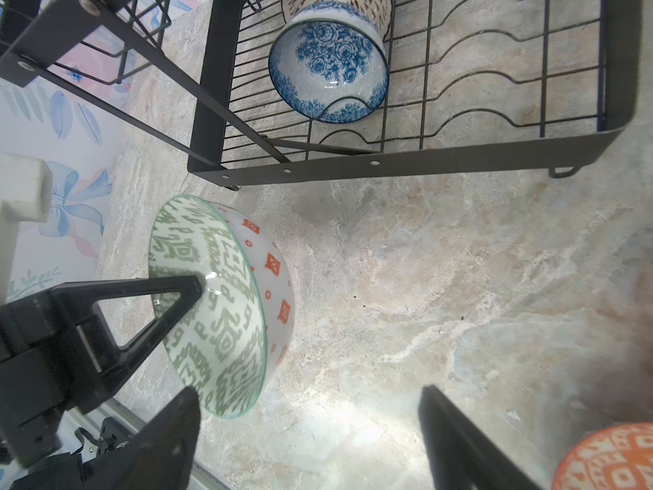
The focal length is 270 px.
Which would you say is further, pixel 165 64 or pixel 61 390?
pixel 165 64

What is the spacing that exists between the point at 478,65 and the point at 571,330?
22.9cm

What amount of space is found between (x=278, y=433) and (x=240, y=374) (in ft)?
0.64

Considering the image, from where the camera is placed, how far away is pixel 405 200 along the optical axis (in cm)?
29.1

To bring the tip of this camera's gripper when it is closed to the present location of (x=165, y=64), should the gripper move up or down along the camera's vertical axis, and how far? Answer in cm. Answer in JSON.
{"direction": "up", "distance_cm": 15.1}

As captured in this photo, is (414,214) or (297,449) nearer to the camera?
(414,214)

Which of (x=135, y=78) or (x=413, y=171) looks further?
(x=135, y=78)

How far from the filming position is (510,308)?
9.47 inches

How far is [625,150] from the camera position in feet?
0.73

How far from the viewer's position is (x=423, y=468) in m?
0.25

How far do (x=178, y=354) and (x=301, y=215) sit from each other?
0.668ft

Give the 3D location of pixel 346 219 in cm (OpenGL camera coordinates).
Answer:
(2.1, 2.7, -31.8)

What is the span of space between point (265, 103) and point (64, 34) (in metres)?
0.27

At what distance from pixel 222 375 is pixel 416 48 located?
1.137ft

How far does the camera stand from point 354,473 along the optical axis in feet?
0.91

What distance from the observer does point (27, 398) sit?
0.385ft

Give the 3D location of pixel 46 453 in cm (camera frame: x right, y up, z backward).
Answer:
(-13.0, -9.1, -11.8)

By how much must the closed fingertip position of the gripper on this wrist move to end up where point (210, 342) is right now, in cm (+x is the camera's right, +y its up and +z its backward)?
(-7.7, -1.6, -10.0)

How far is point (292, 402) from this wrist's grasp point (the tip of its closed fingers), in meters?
0.26

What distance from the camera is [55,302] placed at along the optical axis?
0.14m

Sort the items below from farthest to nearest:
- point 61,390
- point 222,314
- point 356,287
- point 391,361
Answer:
point 356,287 > point 391,361 > point 222,314 > point 61,390

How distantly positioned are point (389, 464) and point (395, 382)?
0.231 feet

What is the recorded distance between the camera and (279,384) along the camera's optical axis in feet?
1.07

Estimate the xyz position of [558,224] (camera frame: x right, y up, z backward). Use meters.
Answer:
(0.187, 0.015, -0.235)

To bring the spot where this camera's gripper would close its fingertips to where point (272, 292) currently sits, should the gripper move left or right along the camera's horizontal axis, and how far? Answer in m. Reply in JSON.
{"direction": "left", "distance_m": 0.022}

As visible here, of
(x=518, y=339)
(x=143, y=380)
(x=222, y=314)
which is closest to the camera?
(x=222, y=314)

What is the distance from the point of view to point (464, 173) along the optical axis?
26.9cm
